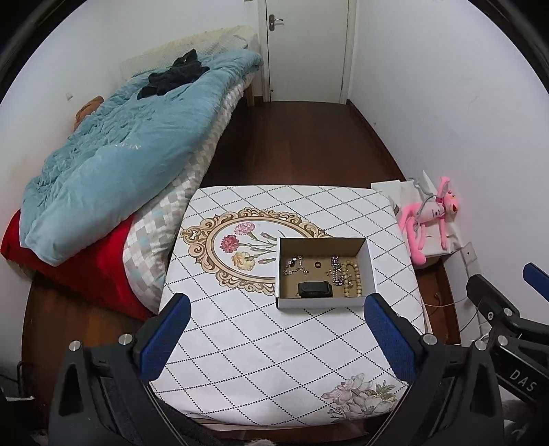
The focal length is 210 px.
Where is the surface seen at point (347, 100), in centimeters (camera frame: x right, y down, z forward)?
(80.2, -149.4, 193.6)

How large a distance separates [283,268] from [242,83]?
1405mm

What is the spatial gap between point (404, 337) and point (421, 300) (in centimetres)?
43.2

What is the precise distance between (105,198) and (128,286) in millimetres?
229

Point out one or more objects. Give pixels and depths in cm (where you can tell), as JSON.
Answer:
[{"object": "open white cardboard box", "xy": [366, 261], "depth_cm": 37.5}, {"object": "silver chain", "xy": [295, 267]}, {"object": "pink plush toy", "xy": [430, 220], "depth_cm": 75.4}, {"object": "diamond-pattern cloth", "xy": [260, 343], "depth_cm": 34.6}, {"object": "closed door", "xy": [305, 48]}, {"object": "blue duvet", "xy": [113, 164], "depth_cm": 40.5}]

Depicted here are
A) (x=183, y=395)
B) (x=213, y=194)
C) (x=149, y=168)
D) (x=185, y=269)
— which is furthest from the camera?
(x=213, y=194)

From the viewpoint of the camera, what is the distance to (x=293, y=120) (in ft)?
5.58

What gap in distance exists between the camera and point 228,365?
321 mm

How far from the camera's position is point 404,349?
6.4 centimetres

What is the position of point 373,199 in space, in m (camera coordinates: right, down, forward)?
(0.272, -0.092, 0.539)

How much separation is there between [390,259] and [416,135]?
37.40 inches

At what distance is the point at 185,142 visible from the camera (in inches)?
22.05

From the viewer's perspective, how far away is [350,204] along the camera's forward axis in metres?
0.53

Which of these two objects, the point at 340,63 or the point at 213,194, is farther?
the point at 340,63

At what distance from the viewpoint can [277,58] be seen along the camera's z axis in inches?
61.52

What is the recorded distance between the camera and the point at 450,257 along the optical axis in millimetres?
726

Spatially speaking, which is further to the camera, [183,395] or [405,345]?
[183,395]

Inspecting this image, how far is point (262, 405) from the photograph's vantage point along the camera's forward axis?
277 mm
